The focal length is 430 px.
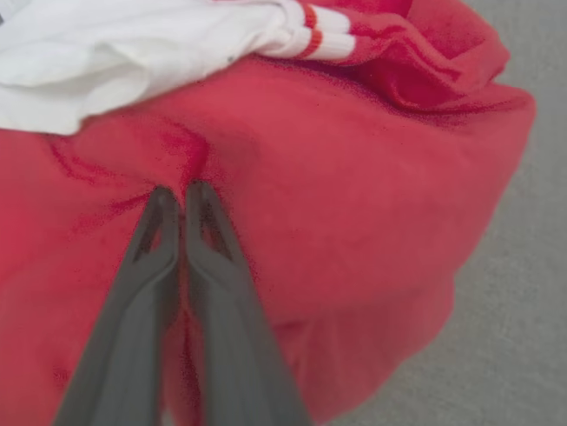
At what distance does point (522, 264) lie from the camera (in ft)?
0.700

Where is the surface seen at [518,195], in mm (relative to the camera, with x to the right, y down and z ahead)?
(110, -9, 223)

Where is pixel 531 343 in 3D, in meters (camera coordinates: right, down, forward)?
(0.103, 0.054, 0.204)

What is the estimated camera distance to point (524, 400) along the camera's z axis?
198 millimetres

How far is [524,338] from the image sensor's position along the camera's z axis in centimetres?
20.4

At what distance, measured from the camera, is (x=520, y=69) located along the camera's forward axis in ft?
0.815

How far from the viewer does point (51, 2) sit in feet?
0.346

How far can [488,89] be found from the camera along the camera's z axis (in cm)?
15.6

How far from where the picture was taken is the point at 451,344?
0.648ft

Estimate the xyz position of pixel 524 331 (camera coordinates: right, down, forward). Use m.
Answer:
(0.101, 0.049, 0.205)

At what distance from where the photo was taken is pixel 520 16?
0.867ft

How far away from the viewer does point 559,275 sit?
21.5 centimetres
